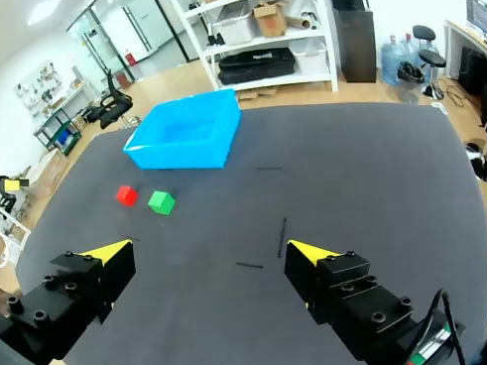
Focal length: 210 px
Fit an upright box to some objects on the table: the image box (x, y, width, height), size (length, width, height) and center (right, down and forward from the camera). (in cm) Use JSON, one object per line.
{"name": "green cube", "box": [148, 191, 28, 24], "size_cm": [3.9, 3.3, 2.7], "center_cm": [-14.0, 4.0, 35.2]}

